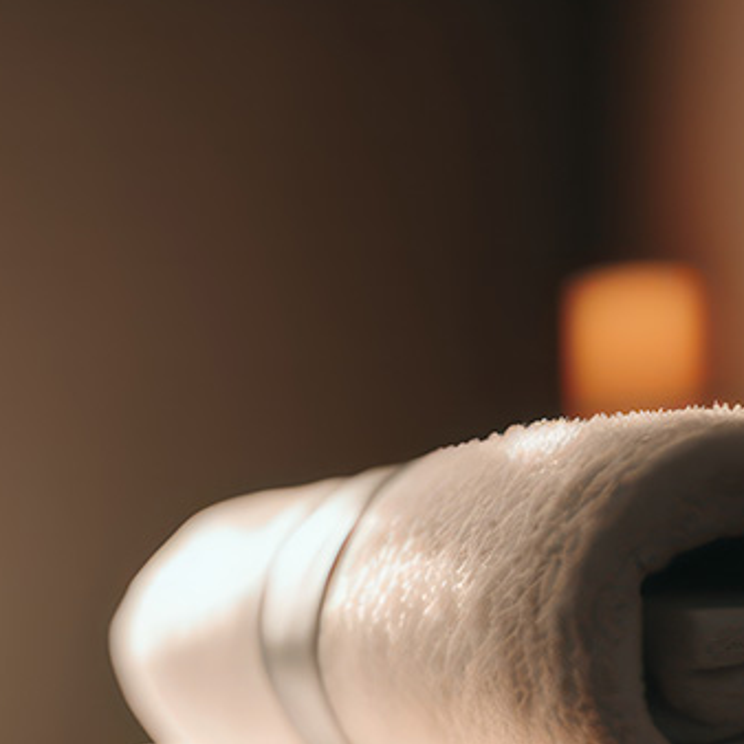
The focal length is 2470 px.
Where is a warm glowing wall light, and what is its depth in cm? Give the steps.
Location: (635, 337)
Opposite edges: (573, 412), (692, 267)
Size in pixels = sqrt((692 - 573)^2 + (412 - 267)^2) = 188 px
Real size: about 17.0 cm
Depth = focal length * real size / size in pixels = 2470 * 17.0 / 188 = 223.4 cm
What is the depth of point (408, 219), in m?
2.472
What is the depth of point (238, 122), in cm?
241.5
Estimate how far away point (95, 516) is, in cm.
238.0
